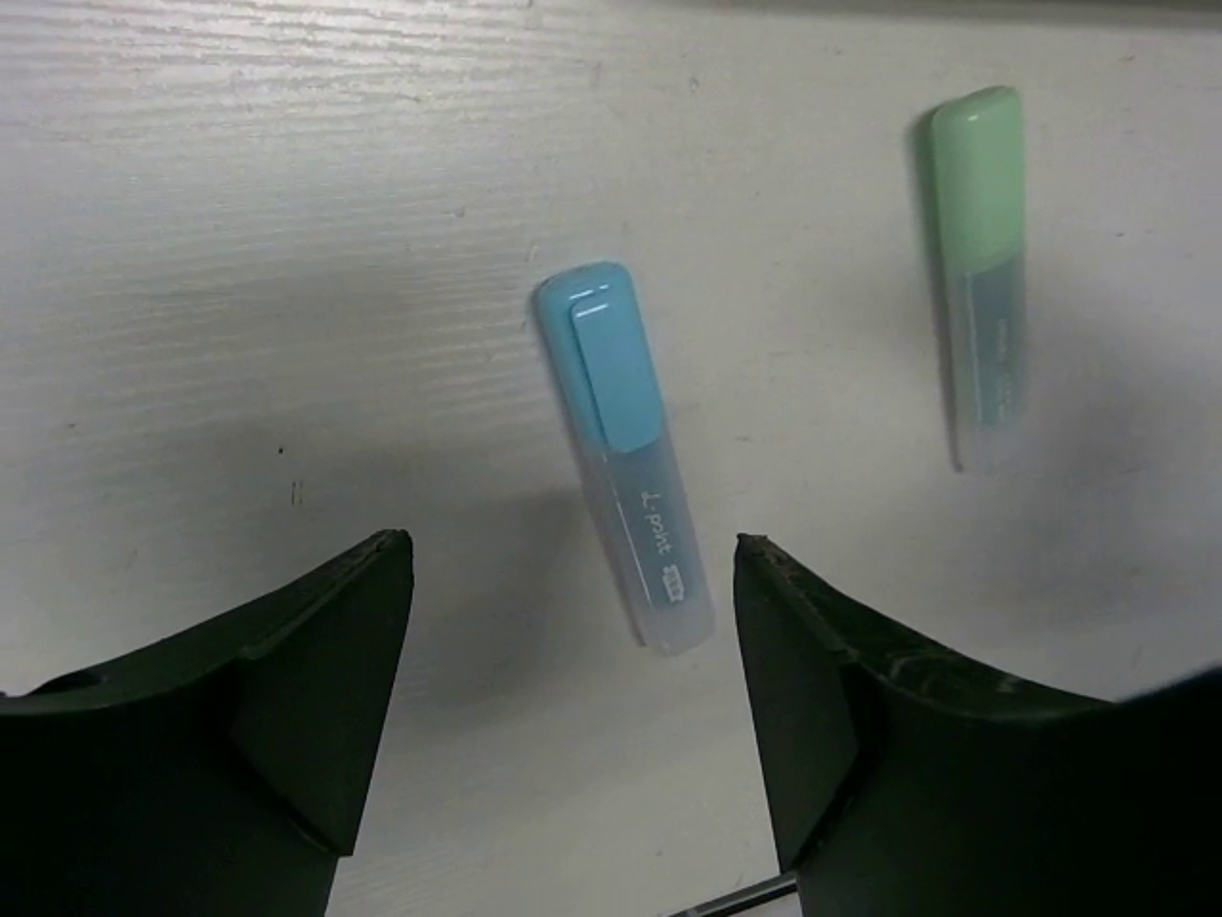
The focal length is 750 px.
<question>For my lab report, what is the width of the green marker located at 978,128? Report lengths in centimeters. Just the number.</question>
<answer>2.1</answer>
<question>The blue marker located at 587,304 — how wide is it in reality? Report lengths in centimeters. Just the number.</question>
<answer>2.3</answer>
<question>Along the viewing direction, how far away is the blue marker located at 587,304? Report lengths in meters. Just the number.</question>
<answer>0.175</answer>
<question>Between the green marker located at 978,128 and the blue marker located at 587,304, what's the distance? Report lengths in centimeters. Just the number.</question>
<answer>11.4</answer>
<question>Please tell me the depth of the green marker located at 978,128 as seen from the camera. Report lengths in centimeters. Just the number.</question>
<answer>19.2</answer>
